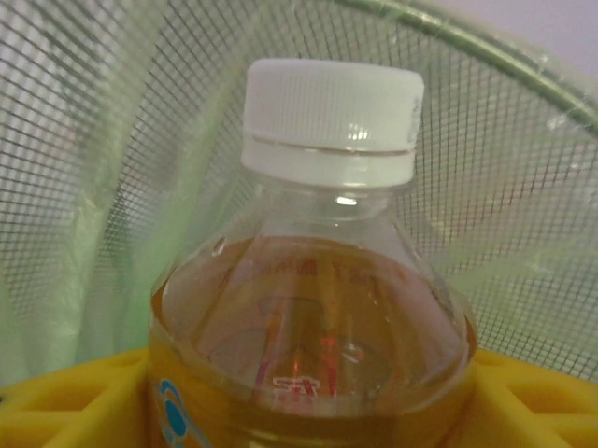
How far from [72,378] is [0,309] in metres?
0.060

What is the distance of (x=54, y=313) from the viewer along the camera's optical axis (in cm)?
13.3

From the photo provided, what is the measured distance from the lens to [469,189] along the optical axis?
0.159 meters

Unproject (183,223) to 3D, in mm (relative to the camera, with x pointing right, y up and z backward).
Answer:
(-52, 0, -164)

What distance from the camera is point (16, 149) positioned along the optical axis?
89mm

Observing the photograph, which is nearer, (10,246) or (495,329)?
(10,246)

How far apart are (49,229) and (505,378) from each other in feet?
0.408

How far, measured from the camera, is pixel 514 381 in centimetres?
6.6

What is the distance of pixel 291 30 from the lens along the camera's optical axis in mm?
113

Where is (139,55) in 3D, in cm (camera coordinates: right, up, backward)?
(-4.2, 4.5, -9.6)

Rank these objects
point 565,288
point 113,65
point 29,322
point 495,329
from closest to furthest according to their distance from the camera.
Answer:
point 113,65 → point 29,322 → point 565,288 → point 495,329

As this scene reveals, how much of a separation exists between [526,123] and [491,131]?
0.46 inches

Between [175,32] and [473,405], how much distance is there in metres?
0.110

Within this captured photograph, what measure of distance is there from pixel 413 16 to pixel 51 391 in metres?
0.141

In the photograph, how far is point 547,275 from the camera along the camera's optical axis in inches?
5.96

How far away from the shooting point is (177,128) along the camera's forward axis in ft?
0.396

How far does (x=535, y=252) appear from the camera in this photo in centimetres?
15.3

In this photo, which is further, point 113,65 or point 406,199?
point 406,199

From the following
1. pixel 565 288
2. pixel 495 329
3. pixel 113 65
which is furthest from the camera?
pixel 495 329

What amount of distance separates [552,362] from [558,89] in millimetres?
116

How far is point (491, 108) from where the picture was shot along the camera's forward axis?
0.139 metres

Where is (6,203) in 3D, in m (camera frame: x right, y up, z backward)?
(-0.075, 0.005, -0.093)

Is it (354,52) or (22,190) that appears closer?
(22,190)
